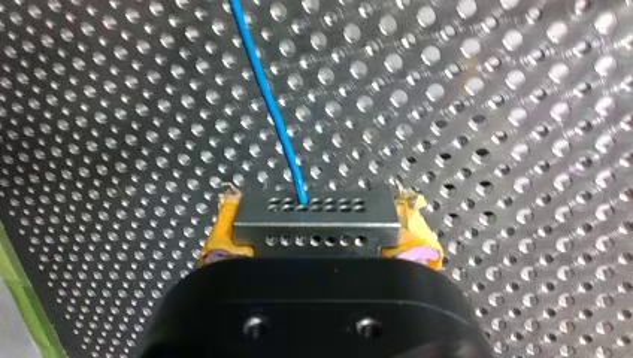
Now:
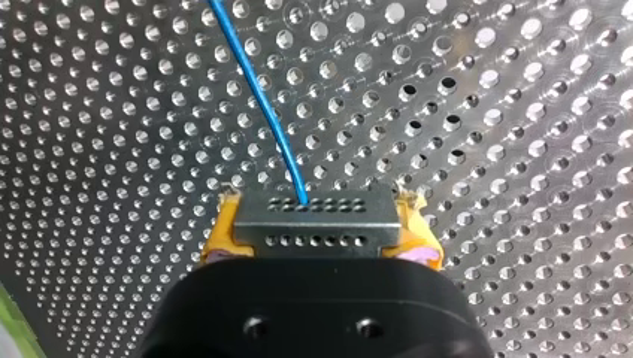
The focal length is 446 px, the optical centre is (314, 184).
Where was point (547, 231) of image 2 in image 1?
[574, 342]
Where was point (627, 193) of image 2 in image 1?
out of view
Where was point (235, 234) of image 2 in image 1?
on the gripper
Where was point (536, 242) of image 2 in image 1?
[565, 350]
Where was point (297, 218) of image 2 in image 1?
on the gripper
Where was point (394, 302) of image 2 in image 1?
on the gripper
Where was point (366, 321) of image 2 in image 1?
on the gripper
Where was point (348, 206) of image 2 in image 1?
on the gripper
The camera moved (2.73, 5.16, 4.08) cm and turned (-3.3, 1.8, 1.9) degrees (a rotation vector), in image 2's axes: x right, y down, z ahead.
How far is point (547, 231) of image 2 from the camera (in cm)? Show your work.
Match in image 1: (574, 342)
Lens distortion: small
Without the rotation = (574, 342) rotated by (3.3, -1.8, -1.9) degrees = (556, 303)
Parallax in y = 303 - 231 = 72 px
Pixels from centre = 303 - 184 = 119 px
Depth = (focal length * move down - pixels from centre * move ahead) / parallax = (446 * 5.16 - 119 * 4.08) / 72 = (2301.36 - 485.52) / 72 = 1815.84 / 72 = 25.2 cm
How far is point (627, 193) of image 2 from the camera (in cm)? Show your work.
Match in image 1: out of view, so can't triangulate
Depth ≈ 23.1 cm
